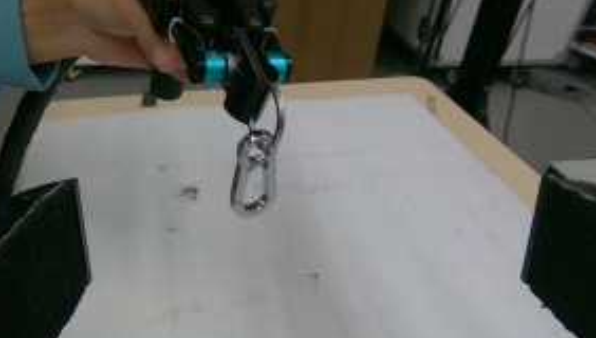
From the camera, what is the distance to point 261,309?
354 millimetres

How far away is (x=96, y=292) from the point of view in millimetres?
349

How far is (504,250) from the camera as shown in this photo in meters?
0.434

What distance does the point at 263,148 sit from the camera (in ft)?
0.650

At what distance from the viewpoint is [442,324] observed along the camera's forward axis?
14.17 inches

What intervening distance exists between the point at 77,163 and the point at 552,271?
49.0 cm

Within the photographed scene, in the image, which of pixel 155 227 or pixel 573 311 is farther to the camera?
pixel 155 227

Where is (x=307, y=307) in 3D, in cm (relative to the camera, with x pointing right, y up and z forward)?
(0.7, -10.8, 36.0)

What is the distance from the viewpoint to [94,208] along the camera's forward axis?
42.9 cm

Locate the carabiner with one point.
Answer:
(252, 176)

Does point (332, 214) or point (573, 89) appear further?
point (573, 89)

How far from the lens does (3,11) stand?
0.244 m

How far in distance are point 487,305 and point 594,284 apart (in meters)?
0.326

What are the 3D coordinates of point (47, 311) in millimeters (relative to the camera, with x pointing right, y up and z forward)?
(-41, -23, 70)

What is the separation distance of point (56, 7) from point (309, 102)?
42.1 cm

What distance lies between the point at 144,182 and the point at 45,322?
1.366 ft

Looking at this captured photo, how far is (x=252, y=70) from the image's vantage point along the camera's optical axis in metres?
0.207

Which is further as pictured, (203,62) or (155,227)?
(155,227)
